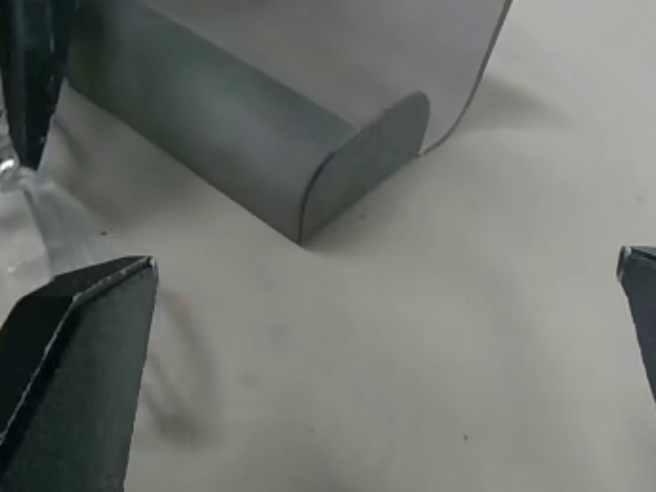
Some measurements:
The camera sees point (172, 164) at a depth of 19 centimeters.
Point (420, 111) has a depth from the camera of 19 centimeters.
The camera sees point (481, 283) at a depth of 18 centimeters.
